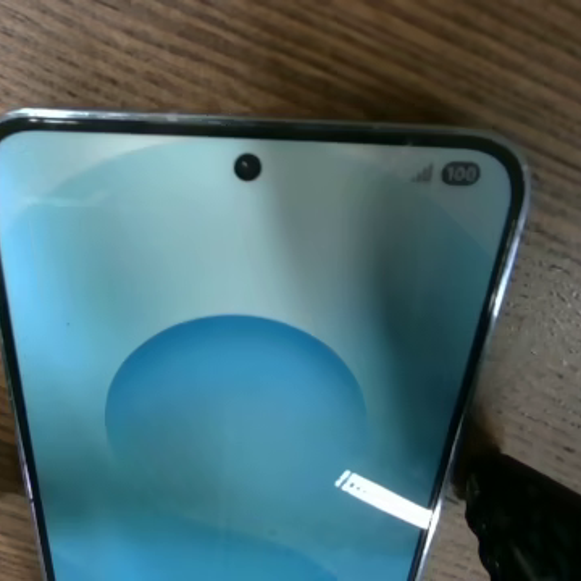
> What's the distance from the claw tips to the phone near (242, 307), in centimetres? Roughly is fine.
roughly 4 cm
